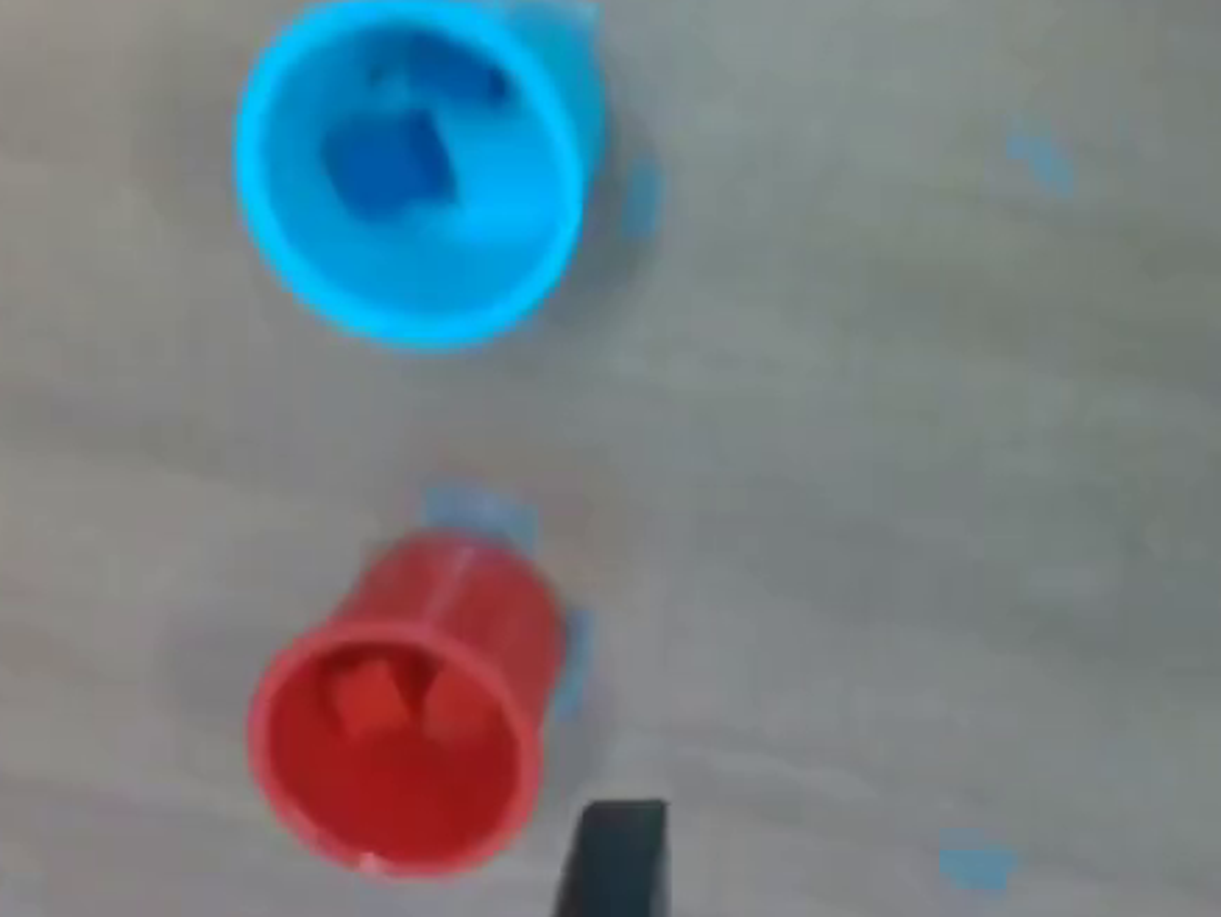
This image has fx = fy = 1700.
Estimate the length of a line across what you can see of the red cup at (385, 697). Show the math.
Actual size ≈ 8.8 cm
Edge pixels: (262, 675), (539, 725)
Size in pixels = √((539 − 262)² + (725 − 675)²) = 281 px
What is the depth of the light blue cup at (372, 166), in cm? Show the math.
Actual size ≈ 10.2 cm
Edge pixels: (234, 163), (591, 173)
Size in pixels = √((591 − 234)² + (173 − 163)²) = 357 px
Distance from the camera = focal length × actual size ÷ size in pixels = 1700 × 10.2 ÷ 357 = 48.6 cm
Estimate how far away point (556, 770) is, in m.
0.633
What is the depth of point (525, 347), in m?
0.574
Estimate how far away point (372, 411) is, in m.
0.588
